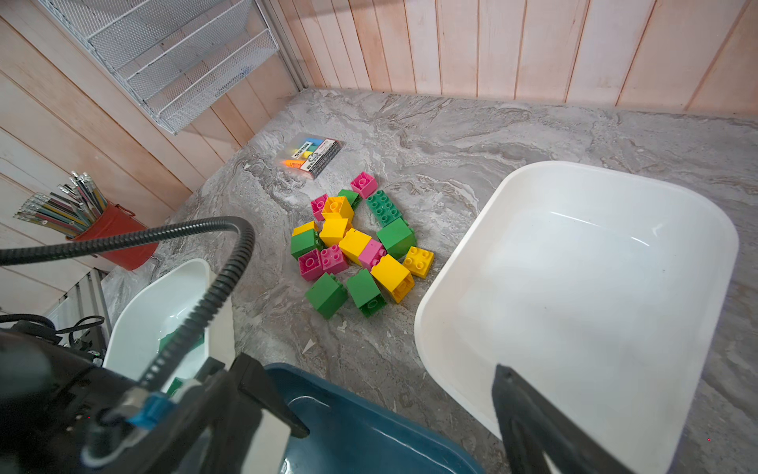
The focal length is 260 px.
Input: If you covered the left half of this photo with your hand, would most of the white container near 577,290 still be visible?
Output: yes
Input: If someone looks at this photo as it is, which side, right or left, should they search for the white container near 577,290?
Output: right
